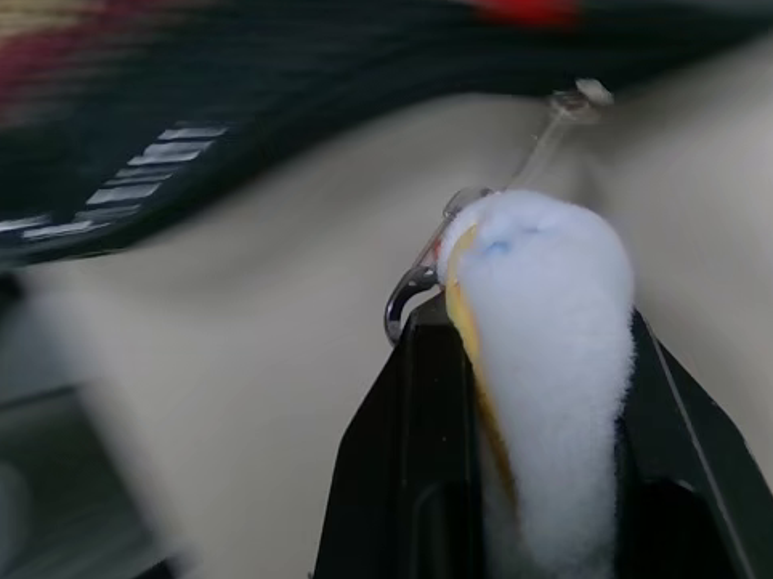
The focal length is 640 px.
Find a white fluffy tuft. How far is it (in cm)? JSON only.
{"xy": [542, 331], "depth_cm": 6.4}
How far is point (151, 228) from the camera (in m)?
0.137
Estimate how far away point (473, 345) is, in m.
0.068
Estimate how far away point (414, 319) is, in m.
0.078
